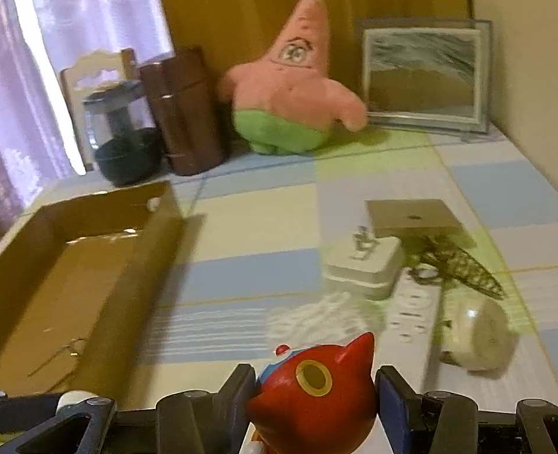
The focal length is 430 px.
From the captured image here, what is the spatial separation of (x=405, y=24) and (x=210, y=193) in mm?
390

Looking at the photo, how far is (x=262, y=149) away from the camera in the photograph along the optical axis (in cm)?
67.8

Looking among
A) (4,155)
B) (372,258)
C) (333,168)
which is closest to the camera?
(372,258)

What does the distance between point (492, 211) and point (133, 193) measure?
437 millimetres

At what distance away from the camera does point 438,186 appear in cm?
50.2

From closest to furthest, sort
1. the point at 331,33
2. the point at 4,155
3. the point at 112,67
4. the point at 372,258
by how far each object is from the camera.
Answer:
the point at 372,258 → the point at 331,33 → the point at 112,67 → the point at 4,155

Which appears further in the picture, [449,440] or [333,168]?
[333,168]

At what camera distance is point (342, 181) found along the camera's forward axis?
0.56 meters

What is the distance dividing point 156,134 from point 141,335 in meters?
0.41

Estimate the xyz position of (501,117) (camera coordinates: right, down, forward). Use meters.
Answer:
(0.338, -0.177, 0.600)

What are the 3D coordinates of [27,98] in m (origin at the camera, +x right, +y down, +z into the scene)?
(-1.049, -0.553, 1.553)

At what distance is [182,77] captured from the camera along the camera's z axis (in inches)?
24.60

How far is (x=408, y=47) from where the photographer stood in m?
0.61

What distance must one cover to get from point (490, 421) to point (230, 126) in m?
0.68

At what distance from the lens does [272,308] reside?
39.0 cm

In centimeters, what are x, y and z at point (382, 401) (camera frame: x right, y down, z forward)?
(2.9, 4.9, 11.4)

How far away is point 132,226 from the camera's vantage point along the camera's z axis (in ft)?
1.87

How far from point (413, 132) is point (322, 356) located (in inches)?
22.92

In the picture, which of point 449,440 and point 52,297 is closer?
point 449,440

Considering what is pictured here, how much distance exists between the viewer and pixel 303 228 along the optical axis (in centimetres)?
48.8

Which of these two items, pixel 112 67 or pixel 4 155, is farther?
pixel 4 155

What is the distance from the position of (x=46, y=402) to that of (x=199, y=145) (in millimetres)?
527

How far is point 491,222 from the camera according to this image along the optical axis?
1.387ft
